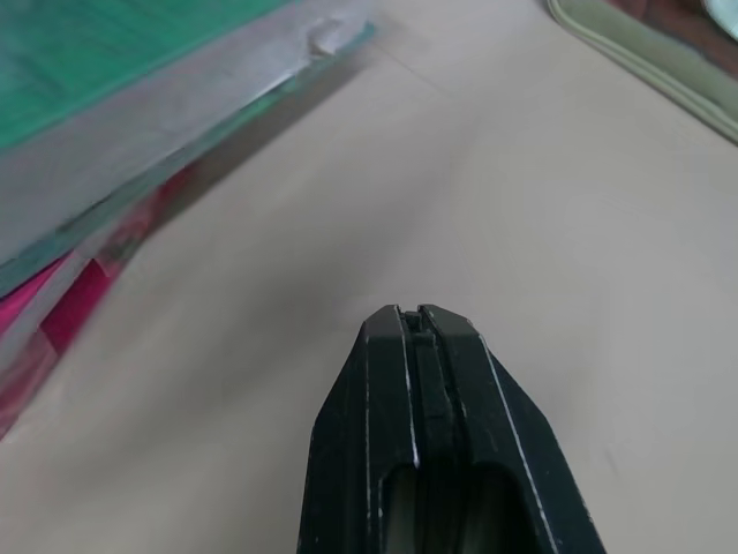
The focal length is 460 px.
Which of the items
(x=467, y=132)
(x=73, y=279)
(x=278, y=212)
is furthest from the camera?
(x=467, y=132)

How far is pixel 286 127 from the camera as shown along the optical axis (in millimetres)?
160

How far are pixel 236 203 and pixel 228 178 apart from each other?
10 mm

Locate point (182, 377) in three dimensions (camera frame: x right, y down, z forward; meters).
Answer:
(-0.044, 0.025, 0.111)

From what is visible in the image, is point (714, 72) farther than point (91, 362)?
Yes

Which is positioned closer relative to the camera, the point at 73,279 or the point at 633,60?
the point at 73,279

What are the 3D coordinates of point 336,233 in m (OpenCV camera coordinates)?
(-0.009, -0.013, 0.144)

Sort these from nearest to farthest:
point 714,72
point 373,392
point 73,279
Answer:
1. point 373,392
2. point 73,279
3. point 714,72

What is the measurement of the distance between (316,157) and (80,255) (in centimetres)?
8.0

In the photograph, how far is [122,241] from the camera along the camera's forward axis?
12.1cm

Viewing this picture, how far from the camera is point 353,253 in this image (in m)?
0.14

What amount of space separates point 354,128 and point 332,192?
33mm

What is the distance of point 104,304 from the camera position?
11.7 centimetres

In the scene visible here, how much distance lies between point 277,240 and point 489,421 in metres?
0.09

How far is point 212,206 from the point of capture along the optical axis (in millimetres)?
138

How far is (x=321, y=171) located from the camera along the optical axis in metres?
0.15

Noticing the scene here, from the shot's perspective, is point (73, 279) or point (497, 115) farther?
point (497, 115)

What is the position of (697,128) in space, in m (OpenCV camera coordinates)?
(0.181, -0.080, 0.243)

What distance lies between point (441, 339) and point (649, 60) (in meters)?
0.26

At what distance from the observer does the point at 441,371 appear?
6.9 centimetres

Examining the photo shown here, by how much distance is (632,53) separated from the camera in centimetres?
25.2

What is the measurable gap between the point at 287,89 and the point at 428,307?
11.4 cm

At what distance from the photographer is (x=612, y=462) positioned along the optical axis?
121 mm
